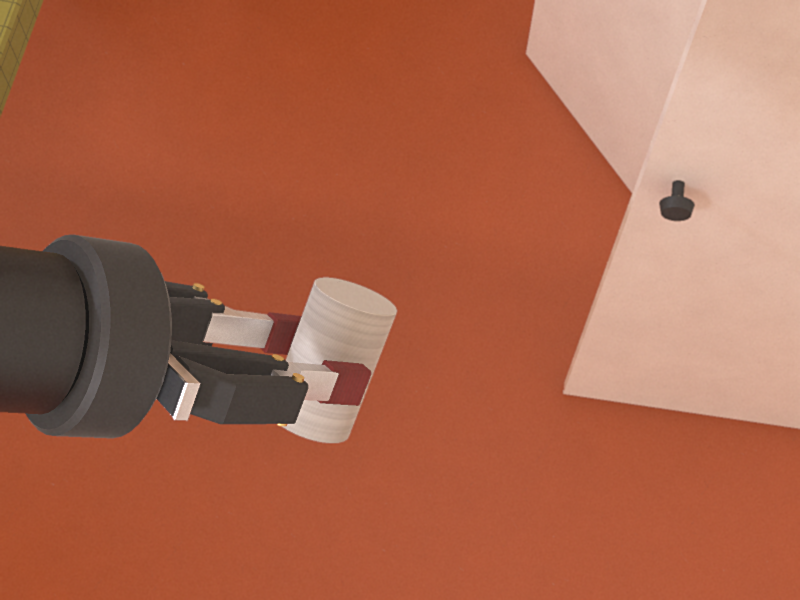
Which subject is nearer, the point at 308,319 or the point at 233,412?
the point at 233,412

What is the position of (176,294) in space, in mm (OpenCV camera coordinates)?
(-89, -2, 539)

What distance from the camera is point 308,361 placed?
536 mm

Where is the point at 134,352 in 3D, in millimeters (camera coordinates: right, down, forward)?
(-89, 18, 452)

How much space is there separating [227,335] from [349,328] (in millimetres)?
50

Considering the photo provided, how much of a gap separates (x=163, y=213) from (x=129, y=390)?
3.934 ft

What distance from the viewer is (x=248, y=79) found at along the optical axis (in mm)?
1709

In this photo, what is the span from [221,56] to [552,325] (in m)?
0.547

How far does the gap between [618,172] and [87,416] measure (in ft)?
4.165

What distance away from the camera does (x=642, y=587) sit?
4.787ft

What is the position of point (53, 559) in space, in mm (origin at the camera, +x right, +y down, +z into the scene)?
(-374, 280, 1463)

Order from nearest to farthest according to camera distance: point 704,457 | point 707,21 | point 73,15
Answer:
point 707,21 → point 704,457 → point 73,15

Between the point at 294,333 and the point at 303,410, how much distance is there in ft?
0.117

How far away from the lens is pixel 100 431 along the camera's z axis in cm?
46.7

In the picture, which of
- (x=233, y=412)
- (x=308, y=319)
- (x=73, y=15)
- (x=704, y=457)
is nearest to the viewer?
(x=233, y=412)

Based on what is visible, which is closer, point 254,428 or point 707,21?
point 707,21

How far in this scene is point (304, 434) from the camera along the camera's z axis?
54.2 cm

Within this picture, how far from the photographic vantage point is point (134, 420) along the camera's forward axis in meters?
0.467

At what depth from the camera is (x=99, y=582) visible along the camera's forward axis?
145.4 centimetres

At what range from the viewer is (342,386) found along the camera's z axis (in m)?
0.525

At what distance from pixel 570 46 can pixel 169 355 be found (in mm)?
1211

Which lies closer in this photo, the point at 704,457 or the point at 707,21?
the point at 707,21

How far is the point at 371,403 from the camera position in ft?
5.048
